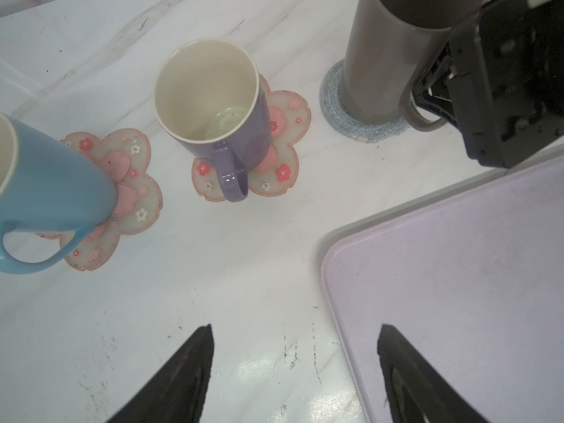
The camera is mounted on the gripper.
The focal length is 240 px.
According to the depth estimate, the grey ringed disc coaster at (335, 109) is 263 millimetres from the camera.
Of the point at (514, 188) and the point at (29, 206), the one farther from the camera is the point at (514, 188).
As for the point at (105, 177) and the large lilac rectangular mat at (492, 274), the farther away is the point at (105, 177).
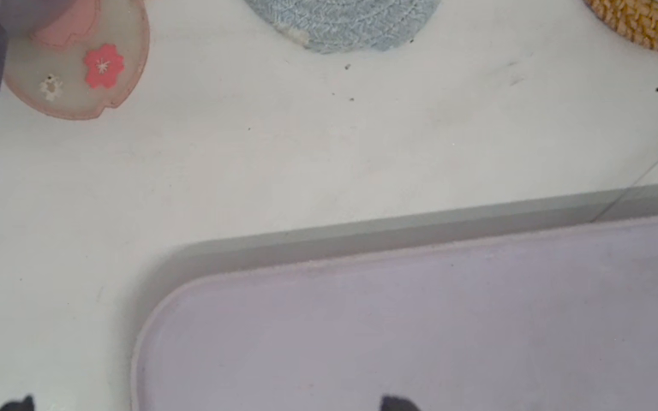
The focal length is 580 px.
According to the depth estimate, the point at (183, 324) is 234 millimetres from the camera.
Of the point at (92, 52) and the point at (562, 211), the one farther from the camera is the point at (562, 211).
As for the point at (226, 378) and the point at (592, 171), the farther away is the point at (592, 171).
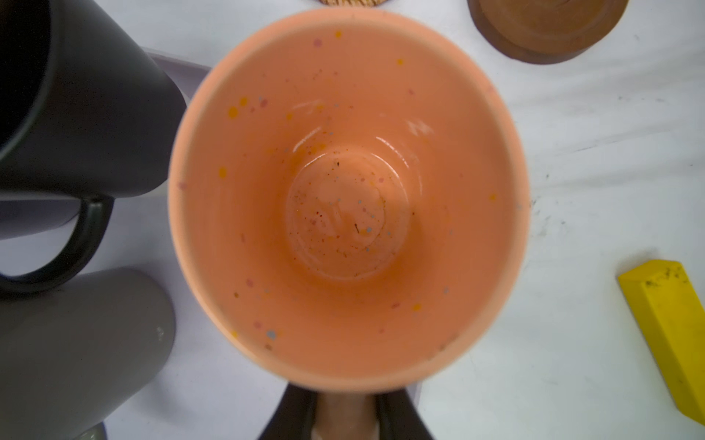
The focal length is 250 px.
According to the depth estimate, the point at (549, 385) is 165 millimetres from the camera.
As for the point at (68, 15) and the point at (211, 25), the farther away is the point at (211, 25).
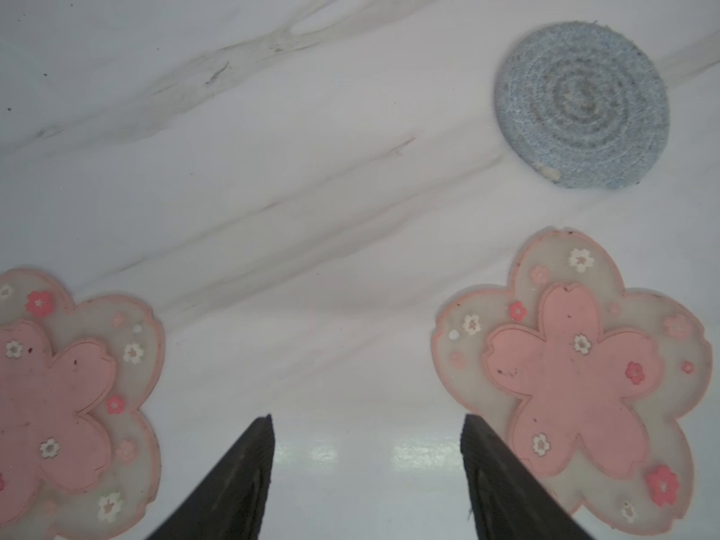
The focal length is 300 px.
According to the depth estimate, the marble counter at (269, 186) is 189 millimetres from the camera.
